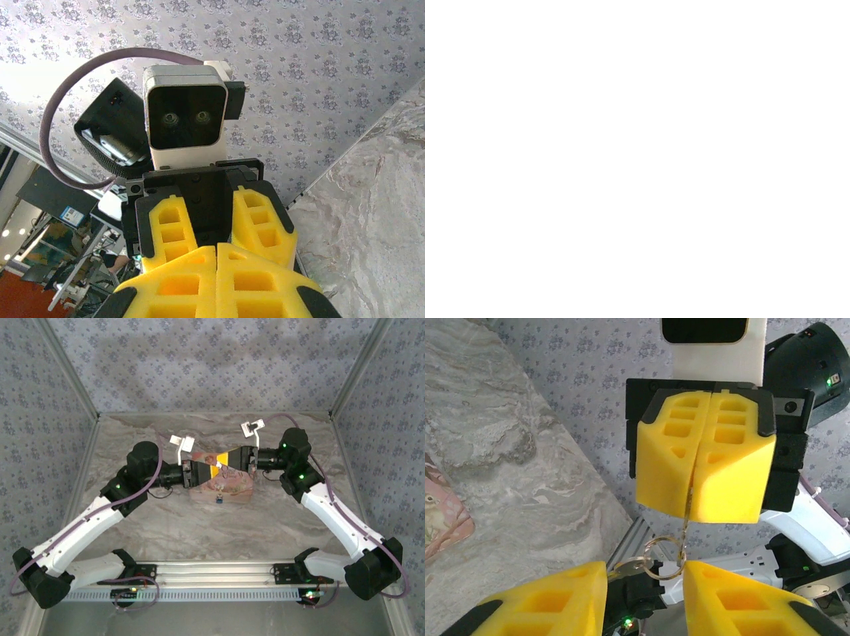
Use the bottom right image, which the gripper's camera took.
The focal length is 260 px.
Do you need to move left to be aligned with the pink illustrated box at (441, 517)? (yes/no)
Yes
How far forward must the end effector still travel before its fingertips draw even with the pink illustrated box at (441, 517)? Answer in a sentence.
To be level with the pink illustrated box at (441, 517), the gripper must still advance 17.5 centimetres.
